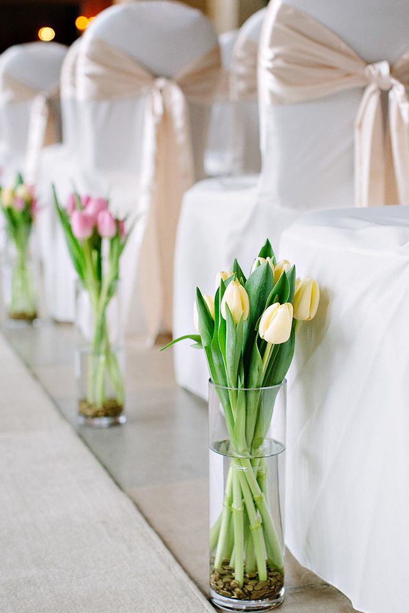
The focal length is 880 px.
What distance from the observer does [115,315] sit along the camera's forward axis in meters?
2.37

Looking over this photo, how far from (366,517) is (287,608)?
24 centimetres

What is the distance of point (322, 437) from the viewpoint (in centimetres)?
142

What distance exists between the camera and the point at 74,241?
2.26 meters

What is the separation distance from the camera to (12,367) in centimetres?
292

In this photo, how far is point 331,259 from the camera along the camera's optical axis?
1.42m

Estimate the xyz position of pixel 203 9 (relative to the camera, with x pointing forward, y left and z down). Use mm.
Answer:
(11601, 13, -3926)

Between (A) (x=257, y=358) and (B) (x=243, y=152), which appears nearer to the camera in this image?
(A) (x=257, y=358)

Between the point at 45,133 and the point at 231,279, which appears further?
the point at 45,133

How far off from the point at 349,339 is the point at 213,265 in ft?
3.83

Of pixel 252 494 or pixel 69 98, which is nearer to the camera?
pixel 252 494

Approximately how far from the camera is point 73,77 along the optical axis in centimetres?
370

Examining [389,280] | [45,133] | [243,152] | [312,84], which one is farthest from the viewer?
[45,133]

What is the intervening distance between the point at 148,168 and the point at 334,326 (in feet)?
6.40

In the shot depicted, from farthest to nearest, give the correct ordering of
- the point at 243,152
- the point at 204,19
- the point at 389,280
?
the point at 243,152
the point at 204,19
the point at 389,280

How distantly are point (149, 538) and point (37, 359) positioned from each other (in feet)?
4.86

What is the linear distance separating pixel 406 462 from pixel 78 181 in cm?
241

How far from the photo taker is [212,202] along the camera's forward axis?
2.50m

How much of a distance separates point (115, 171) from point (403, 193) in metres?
1.35

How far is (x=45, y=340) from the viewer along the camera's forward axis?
3.29 m

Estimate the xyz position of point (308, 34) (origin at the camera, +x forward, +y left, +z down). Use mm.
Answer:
(2108, -249, -653)

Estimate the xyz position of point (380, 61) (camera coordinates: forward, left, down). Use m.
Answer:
(2.20, -0.44, -0.61)

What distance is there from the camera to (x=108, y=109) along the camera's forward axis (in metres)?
3.22
